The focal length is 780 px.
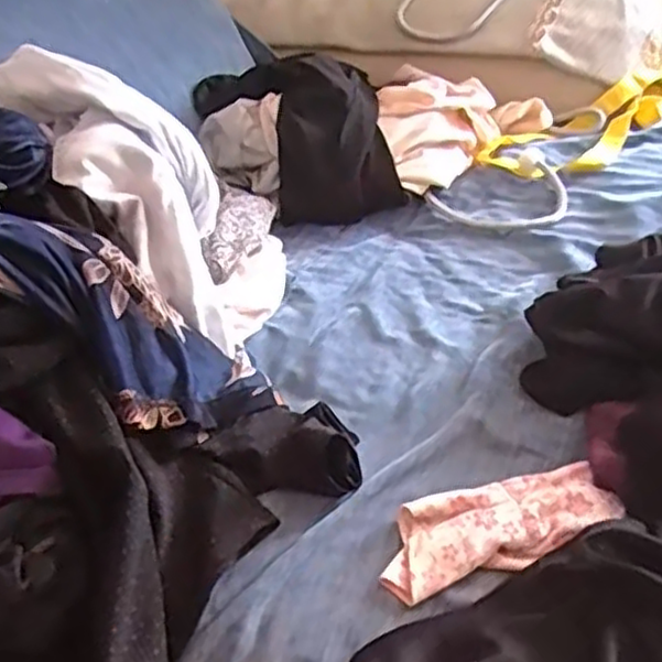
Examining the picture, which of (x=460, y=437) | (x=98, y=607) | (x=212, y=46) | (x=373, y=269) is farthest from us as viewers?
(x=212, y=46)

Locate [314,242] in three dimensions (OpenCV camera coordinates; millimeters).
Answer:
(-17, -89, 787)

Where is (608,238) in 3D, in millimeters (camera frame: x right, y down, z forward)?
(259, -86, 728)

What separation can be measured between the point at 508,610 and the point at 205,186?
404mm

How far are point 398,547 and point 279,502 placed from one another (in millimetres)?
87

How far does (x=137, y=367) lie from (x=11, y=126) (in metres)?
0.198

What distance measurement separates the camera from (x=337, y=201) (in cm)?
79.6

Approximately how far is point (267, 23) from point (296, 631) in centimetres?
85.1

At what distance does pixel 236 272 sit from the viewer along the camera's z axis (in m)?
0.668

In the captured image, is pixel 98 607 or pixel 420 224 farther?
pixel 420 224

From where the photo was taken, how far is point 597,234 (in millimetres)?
737

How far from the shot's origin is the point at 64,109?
1.968 ft

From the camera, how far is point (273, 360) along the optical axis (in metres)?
0.644

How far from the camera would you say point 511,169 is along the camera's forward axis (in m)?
0.848

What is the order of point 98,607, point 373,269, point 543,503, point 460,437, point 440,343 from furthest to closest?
1. point 373,269
2. point 440,343
3. point 460,437
4. point 543,503
5. point 98,607

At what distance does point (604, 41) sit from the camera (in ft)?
3.070

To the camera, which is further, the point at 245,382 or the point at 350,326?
the point at 350,326

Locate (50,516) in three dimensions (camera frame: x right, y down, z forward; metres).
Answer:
(-0.161, 0.106, 0.445)

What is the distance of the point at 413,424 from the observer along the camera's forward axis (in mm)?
567

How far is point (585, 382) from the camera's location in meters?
0.555

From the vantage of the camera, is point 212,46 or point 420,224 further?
point 212,46

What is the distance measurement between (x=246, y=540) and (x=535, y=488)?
0.605 ft

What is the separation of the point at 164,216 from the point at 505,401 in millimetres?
286
